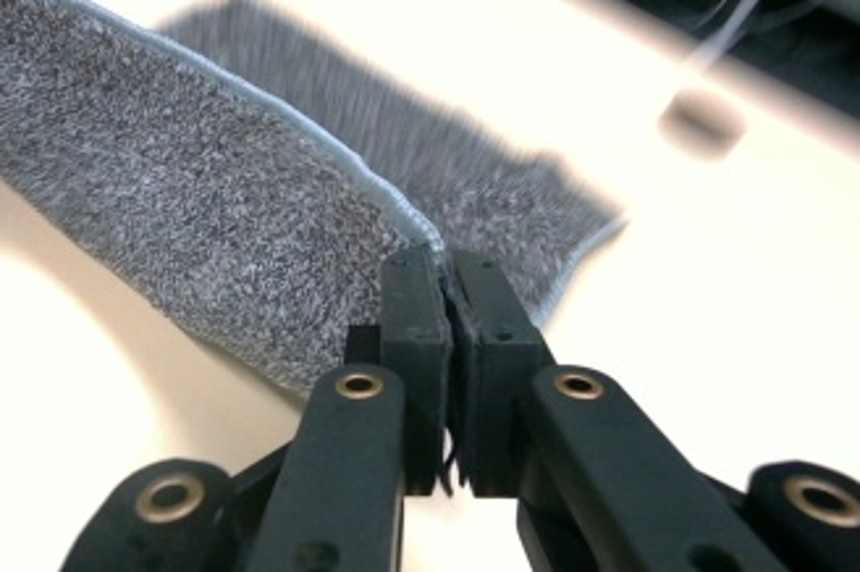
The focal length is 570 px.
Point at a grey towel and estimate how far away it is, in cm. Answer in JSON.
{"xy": [197, 184], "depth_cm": 19.0}
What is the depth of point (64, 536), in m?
0.178
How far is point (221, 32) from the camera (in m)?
0.346
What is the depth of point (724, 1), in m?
1.786
